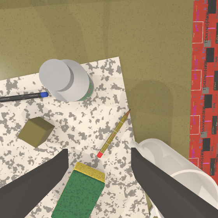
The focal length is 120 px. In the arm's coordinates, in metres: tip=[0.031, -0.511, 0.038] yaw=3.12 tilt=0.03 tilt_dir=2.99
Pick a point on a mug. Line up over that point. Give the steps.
Mug: at (176, 167)
Where the gripper would land: (102, 127)
Error right in the picture ≈ 0.093 m
Error up in the picture ≈ -0.026 m
Picture right, in the arm's axes = (cos(yaw), sin(yaw)) = (cos(3.12), sin(3.12)) = (-1.000, 0.022)
Picture up, in the arm's axes = (-sin(yaw), cos(yaw)) = (-0.022, -1.000)
Move = error right × picture right + error up × picture up = 0.093 × (-1.000, 0.022) + (-0.026) × (-0.022, -1.000) = (-0.092, 0.028) m
Goal = tip + move = (0.031, -0.511) + (-0.092, 0.028) = (-0.061, -0.483) m
Distance to move = √((-0.092)² + 0.028²) = 0.096 m
Lined up already (within 0.02 m)? 0.096 ≥ 0.02, so no
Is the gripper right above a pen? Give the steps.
Pen: at (113, 134)
Where the gripper would land: (102, 127)
Error right in the picture ≈ 0.021 m
Error up in the picture ≈ -0.013 m
Picture right, in the arm's axes = (cos(yaw), sin(yaw)) = (cos(3.12), sin(3.12)) = (-1.000, 0.022)
Picture up, in the arm's axes = (-sin(yaw), cos(yaw)) = (-0.022, -1.000)
Move = error right × picture right + error up × picture up = 0.021 × (-1.000, 0.022) + (-0.013) × (-0.022, -1.000) = (-0.021, 0.013) m
Goal = tip + move = (0.031, -0.511) + (-0.021, 0.013) = (0.010, -0.498) m
Distance to move = √((-0.021)² + 0.013²) = 0.025 m
Lined up (within 0.02 m)? 0.025 ≥ 0.02, so no
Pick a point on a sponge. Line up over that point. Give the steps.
Sponge: at (80, 193)
Where the gripper would land: (102, 127)
Error right in the picture ≈ -0.042 m
Error up in the picture ≈ -0.112 m
Picture right, in the arm's axes = (cos(yaw), sin(yaw)) = (cos(3.12), sin(3.12)) = (-1.000, 0.022)
Picture up, in the arm's axes = (-sin(yaw), cos(yaw)) = (-0.022, -1.000)
Move = error right × picture right + error up × picture up = -0.042 × (-1.000, 0.022) + (-0.112) × (-0.022, -1.000) = (0.044, 0.111) m
Goal = tip + move = (0.031, -0.511) + (0.044, 0.111) = (0.075, -0.400) m
Distance to move = √(0.044² + 0.111²) = 0.119 m
Lined up already (within 0.02 m)? 0.119 ≥ 0.02, so no
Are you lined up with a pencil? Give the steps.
Pencil: at (24, 97)
Where the gripper would land: (102, 127)
Error right in the picture ≈ -0.145 m
Error up in the picture ≈ 0.064 m
Picture right, in the arm's axes = (cos(yaw), sin(yaw)) = (cos(3.12), sin(3.12)) = (-1.000, 0.022)
Picture up, in the arm's axes = (-sin(yaw), cos(yaw)) = (-0.022, -1.000)
Move = error right × picture right + error up × picture up = -0.145 × (-1.000, 0.022) + 0.064 × (-0.022, -1.000) = (0.144, -0.067) m
Goal = tip + move = (0.031, -0.511) + (0.144, -0.067) = (0.175, -0.578) m
Distance to move = √(0.144² + (-0.067)²) = 0.159 m
Lined up (within 0.02 m)? 0.159 ≥ 0.02, so no
